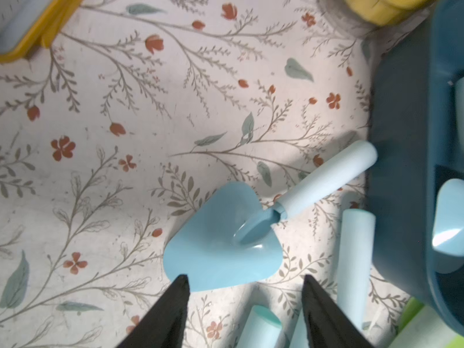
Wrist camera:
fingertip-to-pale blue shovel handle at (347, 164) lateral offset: Right by 3.4 inches
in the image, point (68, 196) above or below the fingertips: Above
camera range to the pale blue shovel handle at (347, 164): 6.4 inches
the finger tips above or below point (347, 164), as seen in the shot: Below
